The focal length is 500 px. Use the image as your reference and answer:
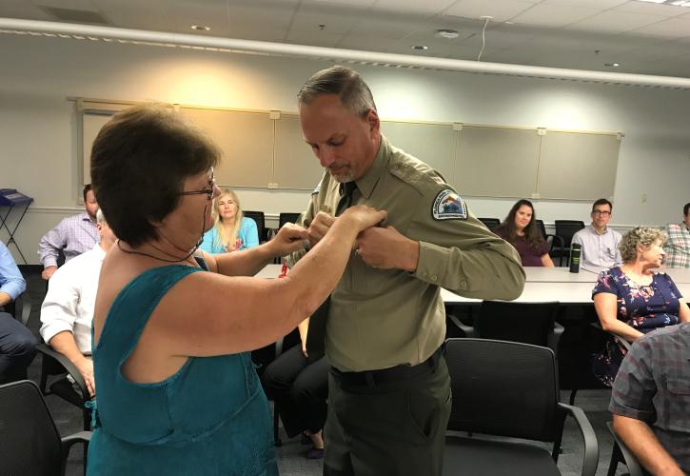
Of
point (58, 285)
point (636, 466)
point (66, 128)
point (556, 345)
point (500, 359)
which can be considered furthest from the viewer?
point (66, 128)

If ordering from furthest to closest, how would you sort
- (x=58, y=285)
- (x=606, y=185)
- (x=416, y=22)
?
1. (x=606, y=185)
2. (x=416, y=22)
3. (x=58, y=285)

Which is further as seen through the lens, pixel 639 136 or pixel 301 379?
pixel 639 136

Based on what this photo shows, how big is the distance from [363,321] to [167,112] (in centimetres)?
68

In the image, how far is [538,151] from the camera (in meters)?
7.63

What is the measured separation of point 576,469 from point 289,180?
5193mm

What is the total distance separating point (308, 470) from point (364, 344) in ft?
5.45

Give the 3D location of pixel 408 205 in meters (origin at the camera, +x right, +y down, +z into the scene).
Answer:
(0.16, -0.08, 1.24)

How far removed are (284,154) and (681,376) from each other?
5.87 metres

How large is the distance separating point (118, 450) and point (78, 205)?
6.58 m

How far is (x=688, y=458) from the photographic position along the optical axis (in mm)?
1643

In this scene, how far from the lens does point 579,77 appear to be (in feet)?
18.8

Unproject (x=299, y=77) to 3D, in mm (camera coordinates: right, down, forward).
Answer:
(-638, -2238, 6977)

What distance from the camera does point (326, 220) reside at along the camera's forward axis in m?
1.16

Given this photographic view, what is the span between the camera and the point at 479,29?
5.36m

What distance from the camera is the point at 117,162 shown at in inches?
33.1

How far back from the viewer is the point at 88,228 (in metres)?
4.34

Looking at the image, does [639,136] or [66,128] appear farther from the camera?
[639,136]

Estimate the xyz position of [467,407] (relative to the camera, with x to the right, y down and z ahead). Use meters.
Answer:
(0.49, 0.68, 1.99)

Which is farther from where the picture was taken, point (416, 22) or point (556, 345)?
point (416, 22)

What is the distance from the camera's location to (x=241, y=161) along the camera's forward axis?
686 cm

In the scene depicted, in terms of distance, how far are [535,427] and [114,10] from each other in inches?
220

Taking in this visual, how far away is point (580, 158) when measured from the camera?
776cm
